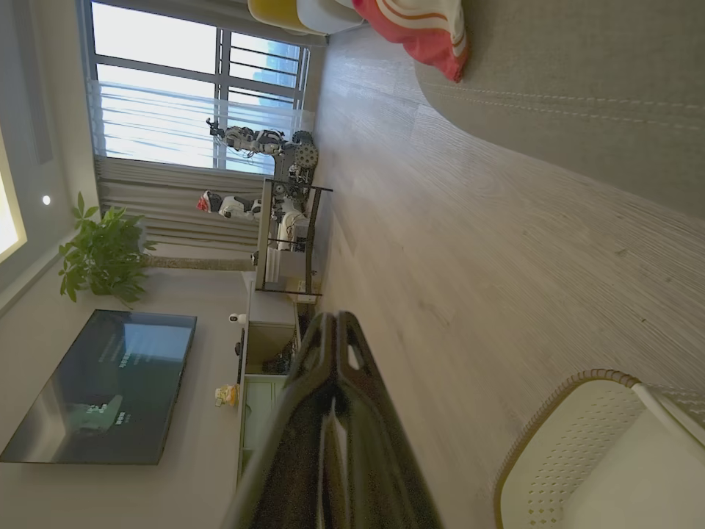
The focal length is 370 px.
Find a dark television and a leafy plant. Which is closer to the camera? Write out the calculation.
Dark television: at (95, 421), depth ≈ 212.5 cm
Leafy plant: at (106, 258), depth ≈ 329.1 cm
Depths: 212.5 < 329.1
Answer: dark television
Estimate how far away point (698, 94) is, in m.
0.13
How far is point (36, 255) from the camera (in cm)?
332.2
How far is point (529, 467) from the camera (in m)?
0.47
